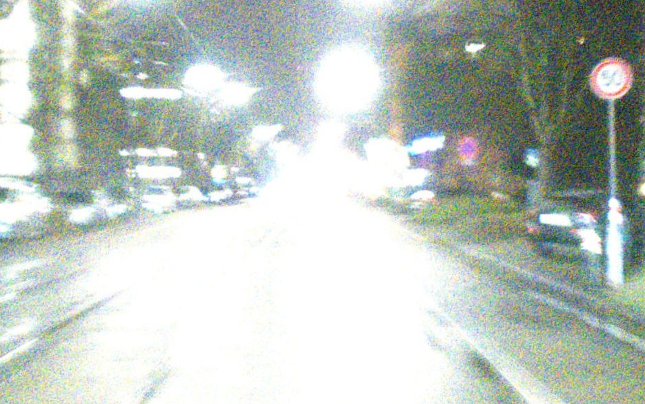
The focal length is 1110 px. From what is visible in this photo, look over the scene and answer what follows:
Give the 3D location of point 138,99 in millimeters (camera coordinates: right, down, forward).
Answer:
(-9251, -4882, 56024)

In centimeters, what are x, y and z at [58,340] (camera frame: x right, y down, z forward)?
(-252, 126, 1067)

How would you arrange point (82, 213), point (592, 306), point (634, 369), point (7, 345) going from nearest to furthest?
point (634, 369), point (7, 345), point (592, 306), point (82, 213)

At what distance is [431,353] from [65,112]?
38.7 metres

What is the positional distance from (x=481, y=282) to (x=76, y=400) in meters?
11.5

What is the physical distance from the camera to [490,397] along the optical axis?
8.21 m

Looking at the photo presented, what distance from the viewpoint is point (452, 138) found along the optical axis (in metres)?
34.3

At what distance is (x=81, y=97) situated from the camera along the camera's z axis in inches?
1806

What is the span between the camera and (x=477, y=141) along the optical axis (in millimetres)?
33942

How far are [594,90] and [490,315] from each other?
579 centimetres

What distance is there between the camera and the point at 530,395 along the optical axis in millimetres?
8386

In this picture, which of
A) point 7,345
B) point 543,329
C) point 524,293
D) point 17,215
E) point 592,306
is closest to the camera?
point 7,345

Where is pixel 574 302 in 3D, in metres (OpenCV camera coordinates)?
(3.44, 1.29, 15.13)

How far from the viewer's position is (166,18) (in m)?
57.3

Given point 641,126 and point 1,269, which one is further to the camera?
point 1,269

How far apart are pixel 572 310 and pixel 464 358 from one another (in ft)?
15.7

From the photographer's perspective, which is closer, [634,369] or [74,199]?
[634,369]

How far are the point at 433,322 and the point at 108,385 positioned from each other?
5.04 meters

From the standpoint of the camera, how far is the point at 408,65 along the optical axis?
2470 inches

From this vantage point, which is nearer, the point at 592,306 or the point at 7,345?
the point at 7,345

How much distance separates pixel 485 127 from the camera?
34033 millimetres

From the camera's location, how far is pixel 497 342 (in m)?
11.0

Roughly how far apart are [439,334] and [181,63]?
1934 inches
